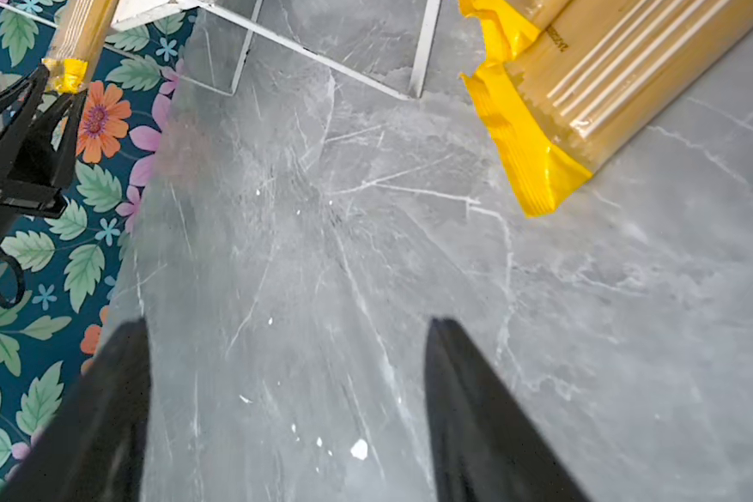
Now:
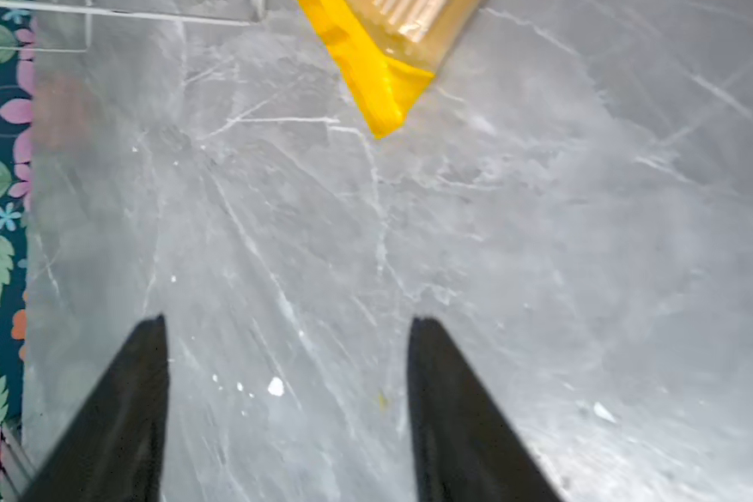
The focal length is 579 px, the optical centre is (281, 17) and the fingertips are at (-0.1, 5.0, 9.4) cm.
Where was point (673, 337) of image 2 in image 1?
out of view
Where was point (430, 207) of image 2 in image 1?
[565, 301]
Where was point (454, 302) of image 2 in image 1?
[576, 399]
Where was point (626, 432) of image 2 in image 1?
out of view
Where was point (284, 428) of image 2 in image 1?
[360, 494]
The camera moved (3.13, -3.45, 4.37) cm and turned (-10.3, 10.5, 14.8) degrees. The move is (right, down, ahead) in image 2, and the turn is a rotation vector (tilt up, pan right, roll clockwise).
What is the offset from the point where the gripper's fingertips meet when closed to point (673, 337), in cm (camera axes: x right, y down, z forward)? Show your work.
Match in image 1: out of view, so can't triangulate
Estimated depth ≈ 16.9 cm
Right of the camera ≈ 11.4 cm
Down from the camera ≈ 8.8 cm
From the fingertips = (right, down, depth) - fingertips = (11.4, 8.8, 16.9) - (-0.1, 5.0, 9.4) = (11.5, 3.8, 7.5) cm
Between the fingers? no
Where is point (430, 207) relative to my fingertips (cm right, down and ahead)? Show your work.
Match in image 1: (565, 301)
Lens distortion: small
With the camera's turn undone = (565, 301) rotated by (10.3, -10.5, -14.8) degrees = (474, 109)
Disparity in y = 109 - 207 = -98 px
Pixels from centre = 109 - 17 = 92 px
Depth = (focal length * move down - pixels from centre * move ahead) / disparity = (579 * (-3.45) - 92 * 4.37) / (-98) = (-1997.55 - 402.04) / (-98) = -2399.59 / (-98) = 24.5 cm
Right of the camera ≈ 6.3 cm
Down from the camera ≈ 7.5 cm
From the fingertips = (right, down, depth) - fingertips = (6.3, 7.5, 24.5) - (-0.1, 5.0, 9.4) = (6.4, 2.5, 15.1) cm
Between the fingers? no
